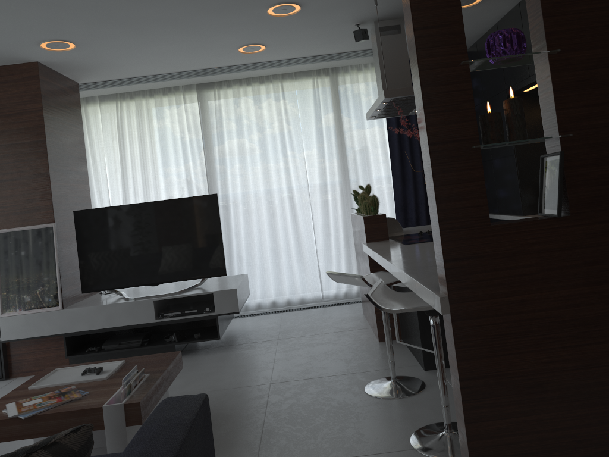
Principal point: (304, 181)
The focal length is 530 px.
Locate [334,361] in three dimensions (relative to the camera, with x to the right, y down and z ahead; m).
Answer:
(0.21, 1.26, 3.67)

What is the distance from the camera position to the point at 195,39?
429 centimetres

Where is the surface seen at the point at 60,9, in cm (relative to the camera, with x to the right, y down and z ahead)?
(-158, -111, 339)

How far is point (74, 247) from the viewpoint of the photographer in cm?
462

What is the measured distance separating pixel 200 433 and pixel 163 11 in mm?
2831

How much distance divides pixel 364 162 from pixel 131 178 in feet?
8.53

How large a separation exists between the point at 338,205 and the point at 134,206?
2283 millimetres

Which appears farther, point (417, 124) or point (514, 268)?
point (417, 124)

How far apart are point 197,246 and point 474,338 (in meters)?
3.06

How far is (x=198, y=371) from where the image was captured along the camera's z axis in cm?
382

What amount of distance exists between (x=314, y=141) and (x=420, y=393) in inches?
134

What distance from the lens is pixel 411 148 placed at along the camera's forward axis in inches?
227

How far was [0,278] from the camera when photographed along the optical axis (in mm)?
4255

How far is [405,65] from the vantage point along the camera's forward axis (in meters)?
4.37

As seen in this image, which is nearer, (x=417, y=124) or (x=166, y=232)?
(x=166, y=232)

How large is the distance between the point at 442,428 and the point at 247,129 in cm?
402

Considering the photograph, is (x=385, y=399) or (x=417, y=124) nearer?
(x=385, y=399)

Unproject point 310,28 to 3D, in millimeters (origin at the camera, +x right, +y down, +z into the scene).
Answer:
(52, -1271, 4374)

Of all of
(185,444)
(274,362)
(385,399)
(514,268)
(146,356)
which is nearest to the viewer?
(185,444)

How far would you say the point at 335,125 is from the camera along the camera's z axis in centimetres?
585

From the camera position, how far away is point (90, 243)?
4448 mm

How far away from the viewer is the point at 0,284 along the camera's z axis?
4.25 metres

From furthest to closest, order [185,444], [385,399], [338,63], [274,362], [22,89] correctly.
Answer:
1. [338,63]
2. [22,89]
3. [274,362]
4. [385,399]
5. [185,444]
